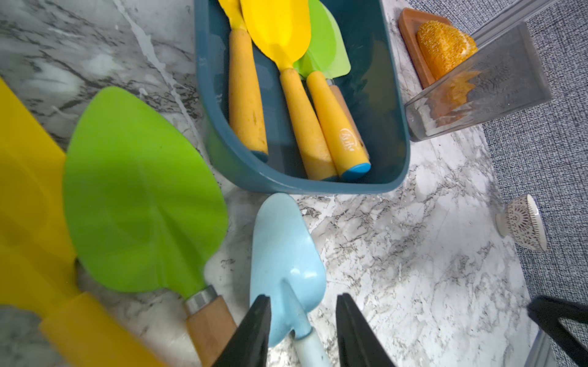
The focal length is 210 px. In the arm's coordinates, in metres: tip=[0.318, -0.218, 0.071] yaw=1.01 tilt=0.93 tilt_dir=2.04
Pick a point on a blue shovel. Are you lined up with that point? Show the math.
Blue shovel: pixel (288, 274)
Where the gripper would land if it went straight down: (264, 290)
Offset right in the image ≈ 0.015 m
Offset up in the image ≈ 0.007 m
Image right, in the arm's axes = (cos(yaw), sin(yaw)) = (cos(1.01), sin(1.01)) = (0.532, 0.847)
Image up, in the arm's axes = (-sin(yaw), cos(yaw)) = (-0.847, 0.532)
Move = offset right × image right + offset up × image up = 0.015 × (0.532, 0.847) + 0.007 × (-0.847, 0.532) = (0.002, 0.016) m
Target = tip + move = (0.318, -0.218) + (0.002, 0.016) = (0.320, -0.202) m
Distance to move = √(0.002² + 0.016²) = 0.016 m
Lined up (within 0.02 m)? 0.016 < 0.02, so yes
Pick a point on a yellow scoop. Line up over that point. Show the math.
Yellow scoop: pixel (78, 326)
Where the gripper would land if it went straight down: (264, 290)
Offset right in the image ≈ -0.080 m
Offset up in the image ≈ -0.006 m
Image right, in the arm's axes = (cos(yaw), sin(yaw)) = (cos(1.01), sin(1.01)) = (0.532, 0.847)
Image up, in the arm's axes = (-sin(yaw), cos(yaw)) = (-0.847, 0.532)
Move = offset right × image right + offset up × image up = -0.080 × (0.532, 0.847) + (-0.006) × (-0.847, 0.532) = (-0.037, -0.071) m
Target = tip + move = (0.318, -0.218) + (-0.037, -0.071) = (0.281, -0.289) m
Distance to move = √((-0.037)² + (-0.071)²) = 0.080 m
Lined up already (within 0.02 m)? 0.080 ≥ 0.02, so no
